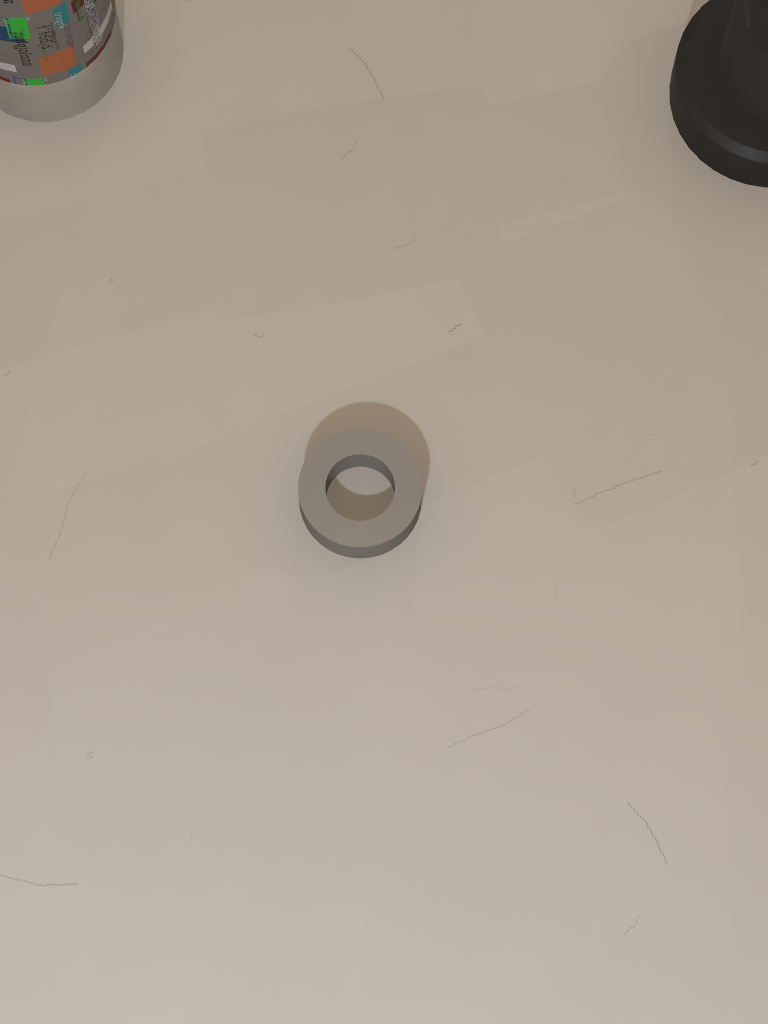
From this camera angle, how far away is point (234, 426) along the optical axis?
118.5 centimetres

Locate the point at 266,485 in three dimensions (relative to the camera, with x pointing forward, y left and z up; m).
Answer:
(1.177, 0.055, 0.012)

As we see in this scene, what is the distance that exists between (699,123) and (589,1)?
99 millimetres

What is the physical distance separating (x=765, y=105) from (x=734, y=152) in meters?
0.027

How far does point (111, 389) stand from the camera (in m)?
1.190

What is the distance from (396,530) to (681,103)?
9.83 inches

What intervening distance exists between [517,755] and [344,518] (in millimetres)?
133

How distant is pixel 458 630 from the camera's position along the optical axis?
1.157m

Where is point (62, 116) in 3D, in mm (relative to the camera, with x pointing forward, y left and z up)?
(1226, 156, 192)

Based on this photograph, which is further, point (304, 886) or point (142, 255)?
point (142, 255)

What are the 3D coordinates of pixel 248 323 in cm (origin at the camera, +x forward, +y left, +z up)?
(119.9, 6.4, 9.0)

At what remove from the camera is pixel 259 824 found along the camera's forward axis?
1.131m

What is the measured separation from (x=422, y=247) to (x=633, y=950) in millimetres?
347

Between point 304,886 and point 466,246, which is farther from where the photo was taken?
point 466,246

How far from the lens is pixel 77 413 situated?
118.6cm

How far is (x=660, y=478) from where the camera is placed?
1.178 m

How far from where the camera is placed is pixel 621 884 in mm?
1124

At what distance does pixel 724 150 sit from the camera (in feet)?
3.915

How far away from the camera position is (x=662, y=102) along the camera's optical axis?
4.042 ft

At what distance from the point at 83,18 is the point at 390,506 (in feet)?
0.865
